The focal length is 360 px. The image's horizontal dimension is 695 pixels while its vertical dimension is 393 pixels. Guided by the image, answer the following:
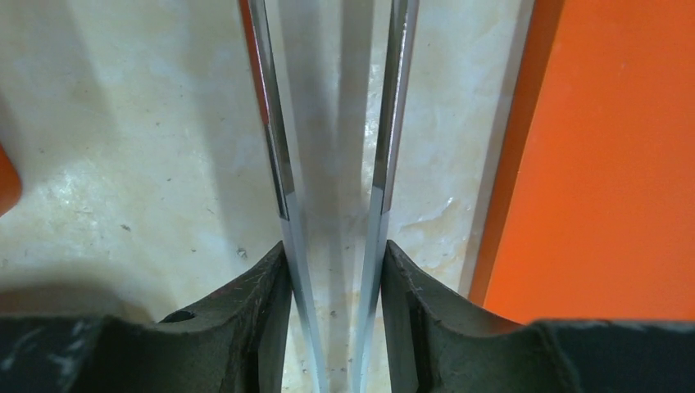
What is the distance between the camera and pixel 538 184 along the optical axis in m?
0.162

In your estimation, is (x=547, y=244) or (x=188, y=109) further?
(x=547, y=244)

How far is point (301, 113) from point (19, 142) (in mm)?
92

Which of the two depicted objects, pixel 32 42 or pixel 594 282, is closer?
pixel 32 42

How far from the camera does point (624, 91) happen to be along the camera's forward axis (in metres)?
0.149

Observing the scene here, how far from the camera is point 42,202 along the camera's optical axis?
0.124 metres

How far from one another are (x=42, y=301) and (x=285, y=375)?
114mm

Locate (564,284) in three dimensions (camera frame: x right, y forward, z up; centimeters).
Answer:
(12.2, 19.8, -4.8)

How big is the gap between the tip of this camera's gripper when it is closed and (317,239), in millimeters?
10

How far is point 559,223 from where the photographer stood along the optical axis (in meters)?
0.176

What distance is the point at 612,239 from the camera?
0.622 ft

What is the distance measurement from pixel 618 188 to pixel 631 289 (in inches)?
3.24

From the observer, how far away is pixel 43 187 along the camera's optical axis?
0.122 m

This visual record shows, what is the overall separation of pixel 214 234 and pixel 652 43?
0.193 metres

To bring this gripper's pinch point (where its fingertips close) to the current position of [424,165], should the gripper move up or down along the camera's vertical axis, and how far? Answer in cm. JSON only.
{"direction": "up", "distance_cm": 3.4}

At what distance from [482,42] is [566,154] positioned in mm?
68

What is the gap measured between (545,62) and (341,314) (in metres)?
0.139

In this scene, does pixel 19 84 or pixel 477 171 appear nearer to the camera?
pixel 19 84

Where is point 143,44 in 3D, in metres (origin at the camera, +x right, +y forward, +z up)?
(-0.063, 0.109, 0.048)

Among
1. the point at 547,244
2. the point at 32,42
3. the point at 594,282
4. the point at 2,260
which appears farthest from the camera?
the point at 594,282

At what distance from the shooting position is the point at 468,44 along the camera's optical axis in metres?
0.128

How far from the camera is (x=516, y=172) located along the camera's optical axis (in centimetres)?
14.3

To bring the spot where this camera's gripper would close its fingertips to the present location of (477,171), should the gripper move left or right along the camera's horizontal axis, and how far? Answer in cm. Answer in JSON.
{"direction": "right", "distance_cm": 6.0}

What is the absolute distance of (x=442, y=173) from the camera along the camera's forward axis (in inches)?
5.94

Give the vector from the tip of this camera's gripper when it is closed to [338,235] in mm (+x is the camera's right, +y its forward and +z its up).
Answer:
(0, 5, 5)

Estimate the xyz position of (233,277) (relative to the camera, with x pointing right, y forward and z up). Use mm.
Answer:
(-50, 153, -34)

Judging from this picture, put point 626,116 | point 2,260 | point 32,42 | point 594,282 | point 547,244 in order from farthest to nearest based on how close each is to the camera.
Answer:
point 594,282, point 547,244, point 626,116, point 2,260, point 32,42
